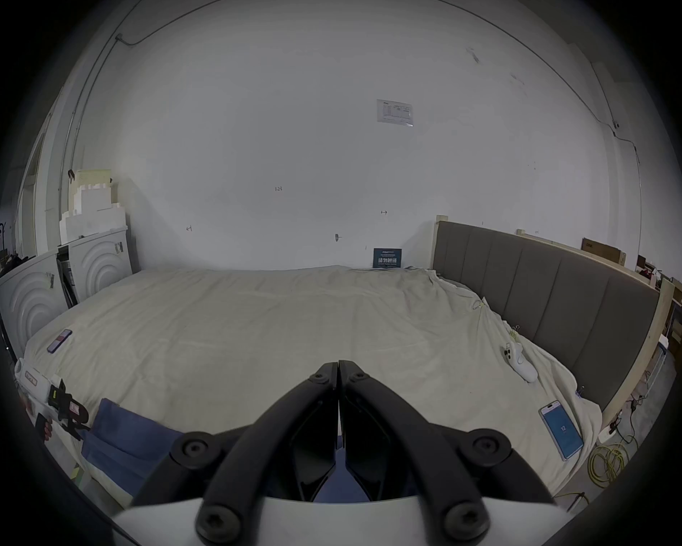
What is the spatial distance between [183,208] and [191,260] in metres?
0.351

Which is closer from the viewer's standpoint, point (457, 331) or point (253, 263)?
point (457, 331)

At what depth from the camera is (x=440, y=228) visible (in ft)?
3.396

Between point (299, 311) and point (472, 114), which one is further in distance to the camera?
point (472, 114)

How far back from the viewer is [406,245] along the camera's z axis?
118.8 cm

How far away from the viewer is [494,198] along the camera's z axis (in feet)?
3.650

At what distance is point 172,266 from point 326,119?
54.57 inches

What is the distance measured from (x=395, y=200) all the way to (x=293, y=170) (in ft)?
1.979

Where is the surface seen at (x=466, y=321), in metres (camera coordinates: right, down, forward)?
(0.393, 0.153, 0.554)

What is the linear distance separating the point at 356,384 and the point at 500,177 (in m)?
1.669

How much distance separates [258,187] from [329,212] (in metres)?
0.435

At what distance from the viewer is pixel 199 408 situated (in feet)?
0.894

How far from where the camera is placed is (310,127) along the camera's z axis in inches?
37.46

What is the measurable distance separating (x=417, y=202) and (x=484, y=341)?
89.6 centimetres

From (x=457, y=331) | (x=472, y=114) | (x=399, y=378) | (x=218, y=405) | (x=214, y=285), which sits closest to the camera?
(x=218, y=405)

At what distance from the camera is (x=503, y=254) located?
554 mm

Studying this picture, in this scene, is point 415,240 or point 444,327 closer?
point 444,327

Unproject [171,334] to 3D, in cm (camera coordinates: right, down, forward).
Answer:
(-50.3, 18.2, 45.2)

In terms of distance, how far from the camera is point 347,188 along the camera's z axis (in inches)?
42.33

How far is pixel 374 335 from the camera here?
21.00 inches

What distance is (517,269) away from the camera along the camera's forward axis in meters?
0.486

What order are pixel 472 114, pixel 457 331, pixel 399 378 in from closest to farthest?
1. pixel 399 378
2. pixel 457 331
3. pixel 472 114

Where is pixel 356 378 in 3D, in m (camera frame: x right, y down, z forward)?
(0.007, 0.046, 0.083)
